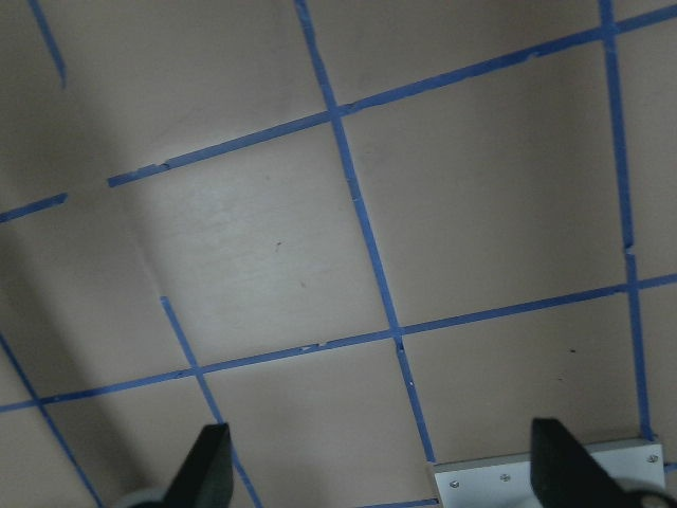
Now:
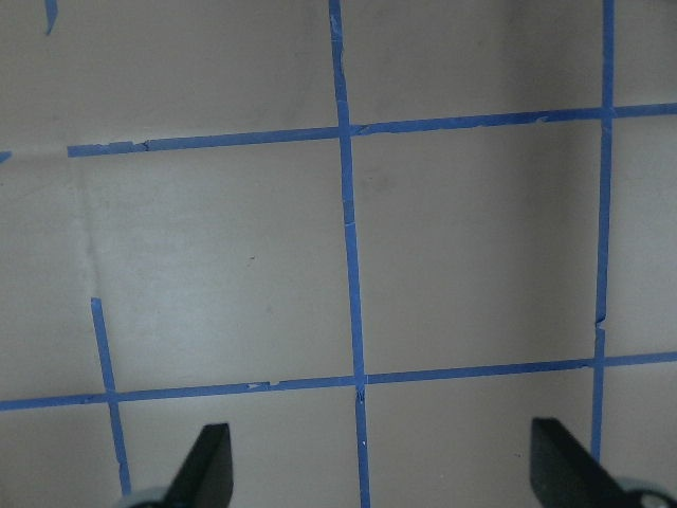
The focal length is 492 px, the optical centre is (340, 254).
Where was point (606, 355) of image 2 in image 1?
[639, 278]
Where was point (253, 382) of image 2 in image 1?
[305, 345]
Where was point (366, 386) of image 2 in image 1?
[403, 337]
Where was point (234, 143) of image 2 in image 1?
[238, 146]
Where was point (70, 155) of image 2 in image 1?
[110, 185]
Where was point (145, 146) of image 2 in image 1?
[166, 166]
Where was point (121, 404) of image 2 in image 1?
[205, 375]
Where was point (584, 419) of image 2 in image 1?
[624, 343]
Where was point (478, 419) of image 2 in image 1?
[516, 353]
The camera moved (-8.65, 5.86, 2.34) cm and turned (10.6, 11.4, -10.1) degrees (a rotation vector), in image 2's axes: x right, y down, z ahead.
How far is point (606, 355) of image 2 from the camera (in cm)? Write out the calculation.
In image 1: (639, 278)
Lens distortion: small
Without the rotation = (639, 278) rotated by (-10.6, -11.4, 10.1) degrees = (510, 406)
Shift in x = 510 - 606 = -96 px
Pixels from centre = 510 - 340 = 170 px
Depth = (focal length * move right - pixels from centre * move ahead) / shift = (492 * (-8.65) - 170 * 2.34) / (-96) = (-4255.8 - 397.8) / (-96) = -4653.6 / (-96) = 48.5 cm
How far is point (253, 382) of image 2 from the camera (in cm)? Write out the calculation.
In image 1: (305, 345)
Lens distortion: small
Without the rotation = (305, 345) rotated by (-10.6, -11.4, 10.1) degrees = (174, 432)
Shift in x = 174 - 253 = -79 px
Pixels from centre = 174 - 340 = -166 px
Depth = (focal length * move right - pixels from centre * move ahead) / shift = (492 * (-8.65) - (-166) * 2.34) / (-79) = (-4255.8 - (-388.44)) / (-79) = -3867.36 / (-79) = 49.0 cm
